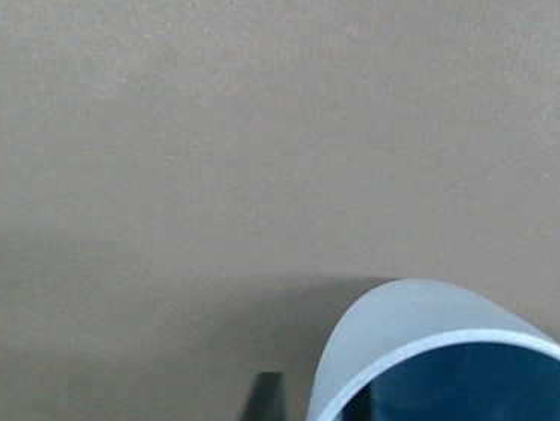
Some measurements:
Say the depth of point [410, 159]. Use a full sentence. -> Seen from the camera, point [410, 159] lies at a depth of 21.5 centimetres.
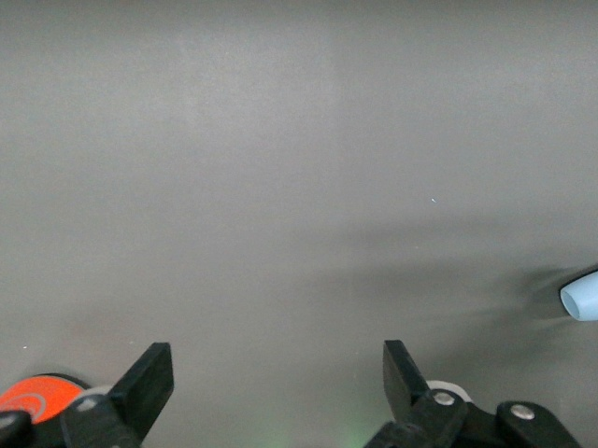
Say the depth of point [294, 406]. Use a full sentence. -> Seen from the camera, point [294, 406] lies at a depth of 63.1 centimetres.
